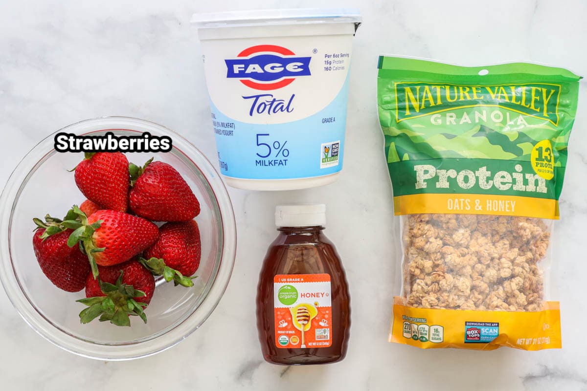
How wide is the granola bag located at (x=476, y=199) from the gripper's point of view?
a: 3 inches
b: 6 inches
b
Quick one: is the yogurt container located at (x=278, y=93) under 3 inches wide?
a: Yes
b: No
b
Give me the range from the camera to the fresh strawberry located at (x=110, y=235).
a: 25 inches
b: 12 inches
a
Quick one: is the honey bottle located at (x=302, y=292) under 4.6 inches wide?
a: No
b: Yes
b
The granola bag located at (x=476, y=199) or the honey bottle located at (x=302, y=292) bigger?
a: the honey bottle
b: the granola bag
b
